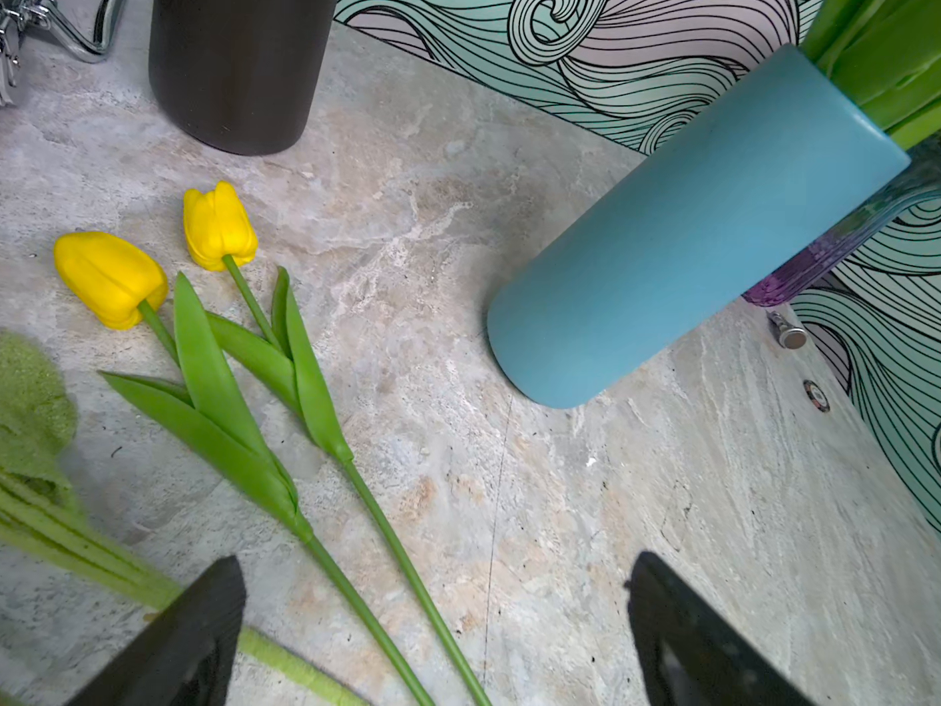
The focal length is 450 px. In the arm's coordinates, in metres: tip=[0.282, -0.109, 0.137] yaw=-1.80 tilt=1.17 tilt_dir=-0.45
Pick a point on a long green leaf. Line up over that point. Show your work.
Long green leaf: at (251, 471)
Where the gripper would land: (290, 623)
Offset right in the picture ≈ -0.030 m
Offset up in the picture ≈ 0.051 m
Picture right, in the arm's axes = (cos(yaw), sin(yaw)) = (cos(-1.80), sin(-1.80)) = (-0.227, -0.974)
Picture up, in the arm's axes = (-sin(yaw), cos(yaw)) = (0.974, -0.227)
Move = offset right * picture right + offset up * picture up = -0.030 * (-0.227, -0.974) + 0.051 * (0.974, -0.227) = (0.056, 0.018) m
Goal = tip + move = (0.282, -0.109) + (0.056, 0.018) = (0.338, -0.091) m
Distance to move = sqrt(0.056^2 + 0.018^2) = 0.059 m
Already lined up (within 0.02 m)? 0.059 >= 0.02, so no
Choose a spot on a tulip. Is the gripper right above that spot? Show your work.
Tulip: at (108, 271)
Where the gripper would land: (290, 623)
Offset right in the picture ≈ -0.111 m
Offset up in the picture ≈ 0.119 m
Picture right, in the arm's axes = (cos(yaw), sin(yaw)) = (cos(-1.80), sin(-1.80)) = (-0.227, -0.974)
Picture up, in the arm's axes = (-sin(yaw), cos(yaw)) = (0.974, -0.227)
Move = offset right * picture right + offset up * picture up = -0.111 * (-0.227, -0.974) + 0.119 * (0.974, -0.227) = (0.141, 0.081) m
Goal = tip + move = (0.282, -0.109) + (0.141, 0.081) = (0.423, -0.028) m
Distance to move = sqrt(0.141^2 + 0.081^2) = 0.163 m
Lined up (within 0.02 m)? 0.163 >= 0.02, so no
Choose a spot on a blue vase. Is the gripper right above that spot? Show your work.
Blue vase: at (774, 163)
Where the gripper would land: (290, 623)
Offset right in the picture ≈ 0.135 m
Offset up in the picture ≈ 0.148 m
Picture right, in the arm's axes = (cos(yaw), sin(yaw)) = (cos(-1.80), sin(-1.80)) = (-0.227, -0.974)
Picture up, in the arm's axes = (-sin(yaw), cos(yaw)) = (0.974, -0.227)
Move = offset right * picture right + offset up * picture up = 0.135 * (-0.227, -0.974) + 0.148 * (0.974, -0.227) = (0.114, -0.165) m
Goal = tip + move = (0.282, -0.109) + (0.114, -0.165) = (0.396, -0.274) m
Distance to move = sqrt(0.114^2 + (-0.165)^2) = 0.201 m
Lined up (within 0.02 m)? 0.201 >= 0.02, so no
